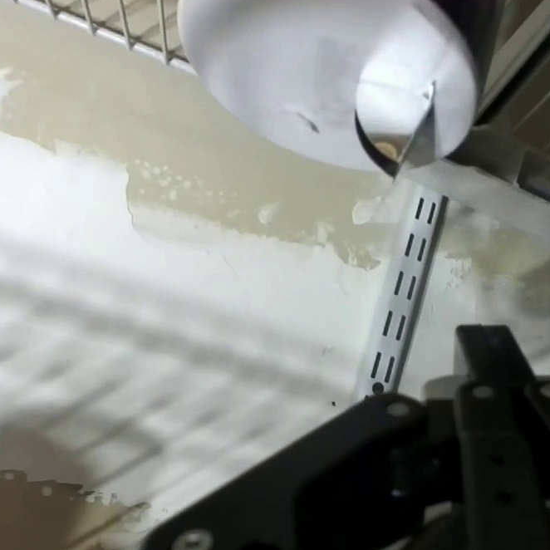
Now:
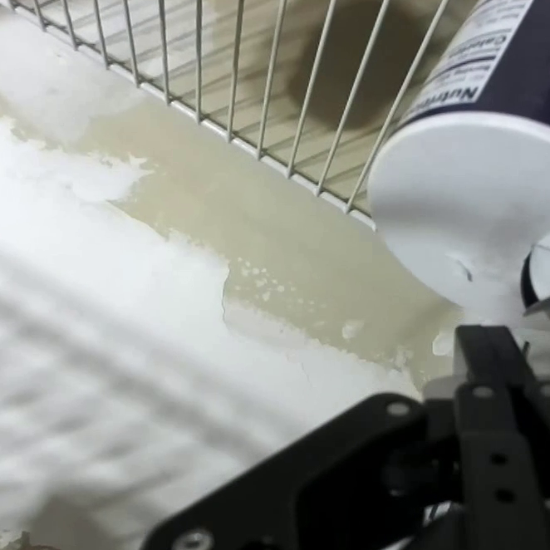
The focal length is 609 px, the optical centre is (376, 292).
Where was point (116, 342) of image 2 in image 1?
[27, 267]
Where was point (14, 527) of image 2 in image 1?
out of view
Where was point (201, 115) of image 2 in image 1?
[55, 8]
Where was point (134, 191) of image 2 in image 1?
[5, 106]
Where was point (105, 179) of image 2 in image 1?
out of view
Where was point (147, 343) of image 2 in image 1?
[59, 262]
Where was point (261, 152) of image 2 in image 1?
[131, 40]
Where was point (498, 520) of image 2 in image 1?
on the gripper
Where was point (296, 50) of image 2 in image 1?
out of view
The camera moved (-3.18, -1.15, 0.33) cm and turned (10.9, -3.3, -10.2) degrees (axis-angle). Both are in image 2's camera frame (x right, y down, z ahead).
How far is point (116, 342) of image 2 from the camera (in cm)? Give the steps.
Same point in image 1: (27, 267)
Lens distortion: small
Without the rotation = (27, 267) rotated by (-10.9, 3.3, 10.2) degrees = (71, 325)
Disparity in x = 71 - 116 = -45 px
Pixels from centre = 71 - 376 = -305 px
Depth = (focal length * move right - pixels from centre * move ahead) / disparity = (609 * (-3.18) - (-305) * 0.33) / (-45) = (-1936.62 - (-100.65)) / (-45) = -1835.97 / (-45) = 40.8 cm
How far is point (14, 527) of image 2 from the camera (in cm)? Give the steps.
Same point in image 1: out of view, so can't triangulate
Depth by eye ≈ 35.4 cm
